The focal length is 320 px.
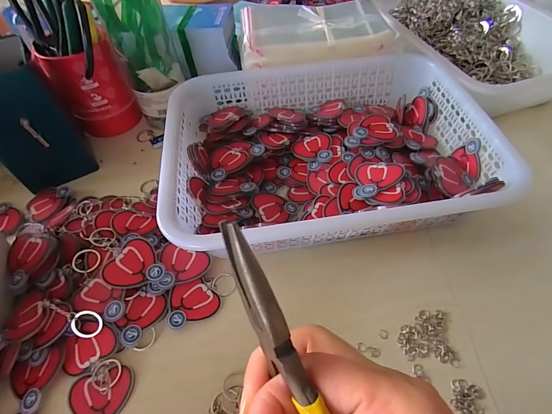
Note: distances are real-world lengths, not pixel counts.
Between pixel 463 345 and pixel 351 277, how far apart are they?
0.115m

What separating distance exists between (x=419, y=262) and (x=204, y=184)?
0.258 m

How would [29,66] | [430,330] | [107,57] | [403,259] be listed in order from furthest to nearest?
[107,57] → [29,66] → [403,259] → [430,330]

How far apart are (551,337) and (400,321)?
0.143 meters

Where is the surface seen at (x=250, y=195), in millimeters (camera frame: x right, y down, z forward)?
(-29, -14, 380)

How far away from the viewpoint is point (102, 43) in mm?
419

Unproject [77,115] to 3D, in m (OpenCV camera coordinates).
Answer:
(-0.272, -0.126, 0.451)

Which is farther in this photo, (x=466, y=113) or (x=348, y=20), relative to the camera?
(x=348, y=20)

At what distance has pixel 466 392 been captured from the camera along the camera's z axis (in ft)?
0.858

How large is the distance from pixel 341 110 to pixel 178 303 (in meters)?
0.312

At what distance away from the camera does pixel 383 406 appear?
101mm

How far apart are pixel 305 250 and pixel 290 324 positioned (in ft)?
0.250

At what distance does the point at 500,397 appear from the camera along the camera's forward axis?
0.266 meters

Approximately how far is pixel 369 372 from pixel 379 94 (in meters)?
0.436

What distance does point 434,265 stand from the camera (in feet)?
1.106

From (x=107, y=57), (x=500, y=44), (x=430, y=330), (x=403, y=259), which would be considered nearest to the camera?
(x=430, y=330)

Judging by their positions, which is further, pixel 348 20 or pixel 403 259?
pixel 348 20

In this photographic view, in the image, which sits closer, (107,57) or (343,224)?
(343,224)

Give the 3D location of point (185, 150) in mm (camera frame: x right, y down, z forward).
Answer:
(-105, -67, 381)

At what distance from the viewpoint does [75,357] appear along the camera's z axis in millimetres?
294

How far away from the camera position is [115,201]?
394mm

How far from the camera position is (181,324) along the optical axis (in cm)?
31.0

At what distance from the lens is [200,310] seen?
31.8cm
